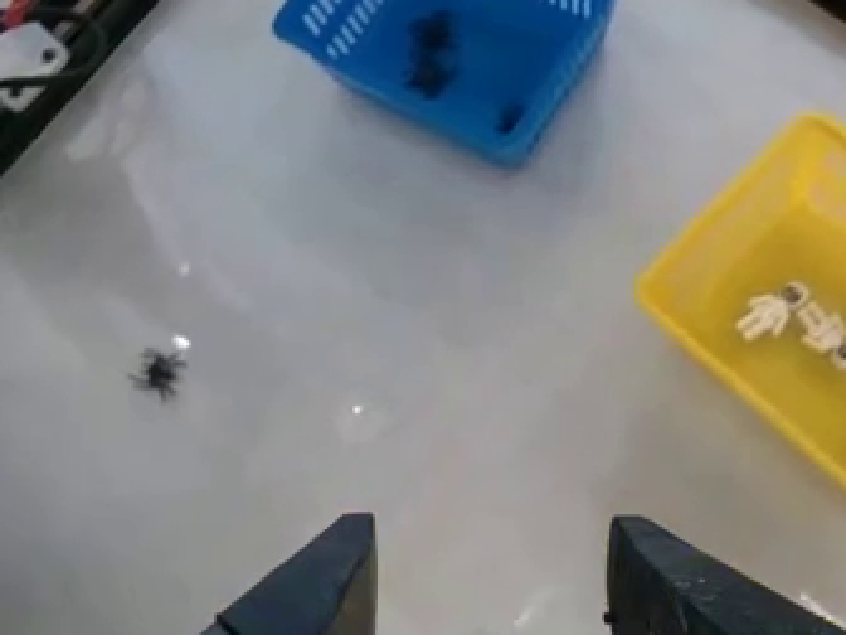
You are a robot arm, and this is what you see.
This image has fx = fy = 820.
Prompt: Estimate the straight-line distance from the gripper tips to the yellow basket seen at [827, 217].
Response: 34.3cm

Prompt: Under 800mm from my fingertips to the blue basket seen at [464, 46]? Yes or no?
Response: yes

